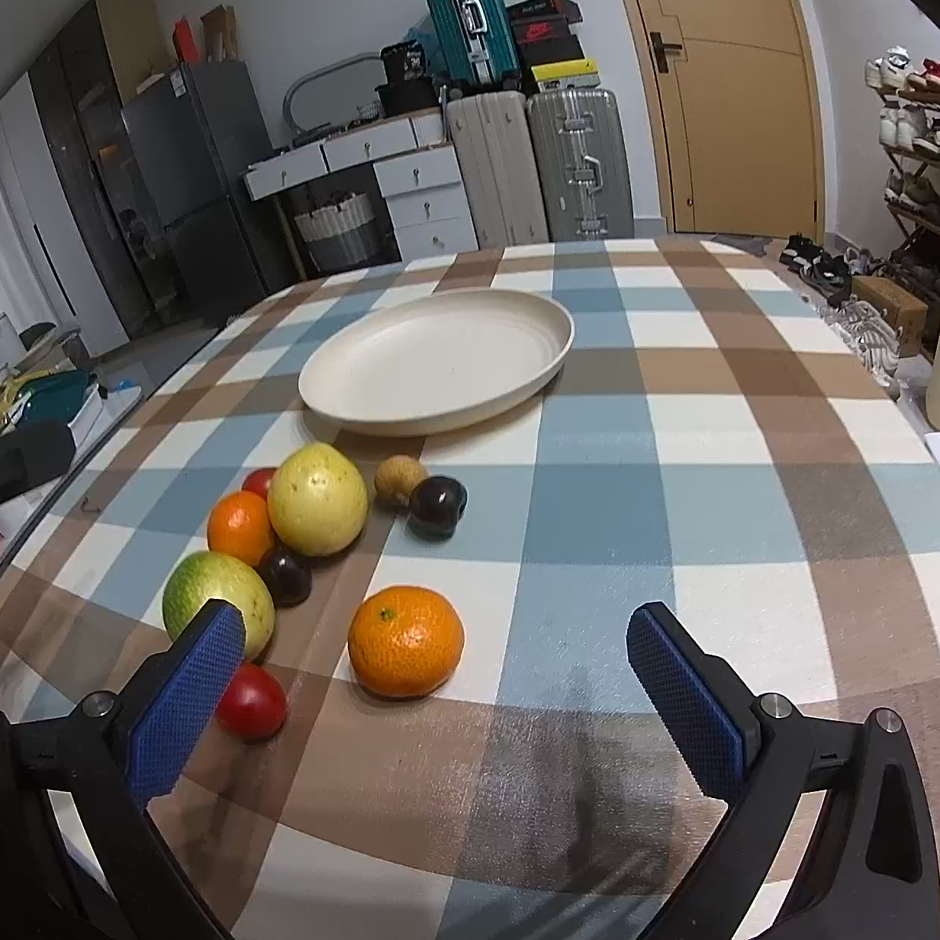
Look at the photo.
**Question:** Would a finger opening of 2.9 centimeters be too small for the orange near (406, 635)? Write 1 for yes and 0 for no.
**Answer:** 1

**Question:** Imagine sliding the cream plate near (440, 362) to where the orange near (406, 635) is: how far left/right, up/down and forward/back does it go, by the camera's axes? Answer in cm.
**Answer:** left 1.3 centimeters, then down 13.7 centimeters, then back 19.5 centimeters

